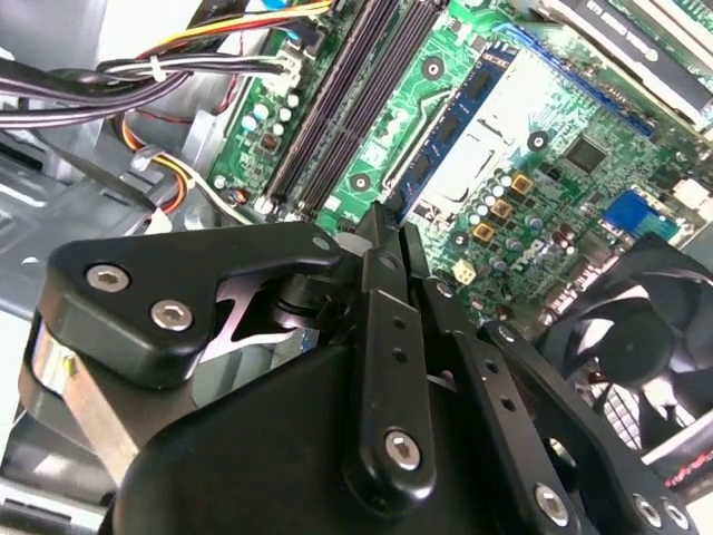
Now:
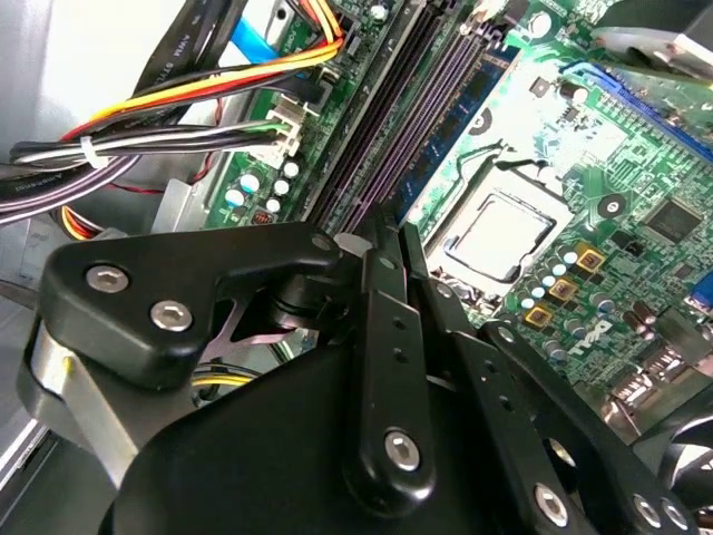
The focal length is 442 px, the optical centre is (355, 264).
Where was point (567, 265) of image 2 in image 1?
[504, 188]
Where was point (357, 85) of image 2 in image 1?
[343, 38]
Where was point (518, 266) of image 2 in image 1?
[467, 189]
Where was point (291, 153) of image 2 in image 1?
[293, 86]
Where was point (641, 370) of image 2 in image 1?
[569, 285]
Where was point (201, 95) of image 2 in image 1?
[234, 29]
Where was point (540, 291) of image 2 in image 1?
[484, 209]
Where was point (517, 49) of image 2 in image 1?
[461, 14]
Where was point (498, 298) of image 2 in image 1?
[452, 215]
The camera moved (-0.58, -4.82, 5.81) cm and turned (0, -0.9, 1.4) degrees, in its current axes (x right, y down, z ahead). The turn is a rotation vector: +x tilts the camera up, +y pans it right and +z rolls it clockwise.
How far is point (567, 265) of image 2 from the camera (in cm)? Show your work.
Same point in image 1: (504, 188)
Lens distortion: small
With the camera's turn undone = (504, 188) rotated by (0, 0.9, -1.4) degrees = (510, 184)
Shift in y = 184 - 265 = -81 px
Pixels from centre = 184 - 264 = -80 px
Depth = (focal length * move down - pixels from centre * move ahead) / shift = (442 * (-4.82) - (-80) * 5.81) / (-81) = (-2130.44 - (-464.8)) / (-81) = -1665.64 / (-81) = 20.6 cm
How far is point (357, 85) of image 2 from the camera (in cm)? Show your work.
Same point in image 1: (343, 38)
Lens distortion: small
With the camera's turn undone = (343, 38) rotated by (0, 0.9, -1.4) degrees = (344, 38)
Shift in y = 38 - 85 = -47 px
Pixels from centre = 38 - 264 = -226 px
Depth = (focal length * move down - pixels from centre * move ahead) / shift = (442 * (-4.82) - (-226) * 5.81) / (-47) = (-2130.44 - (-1313.06)) / (-47) = -817.38 / (-47) = 17.4 cm
